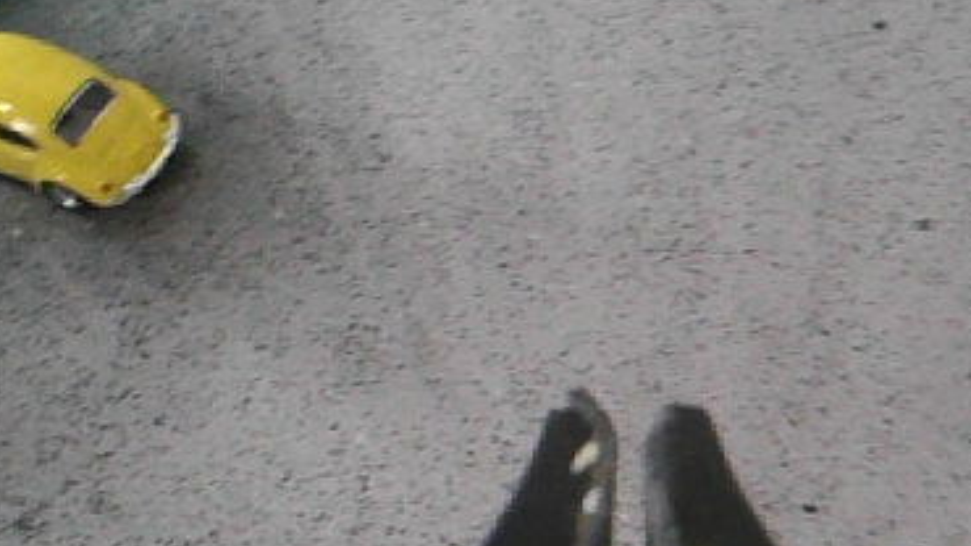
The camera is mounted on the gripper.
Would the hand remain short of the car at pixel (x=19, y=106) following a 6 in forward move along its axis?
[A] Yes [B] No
A
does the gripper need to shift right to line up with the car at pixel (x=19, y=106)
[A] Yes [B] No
B
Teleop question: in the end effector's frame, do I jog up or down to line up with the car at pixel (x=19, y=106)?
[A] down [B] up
A
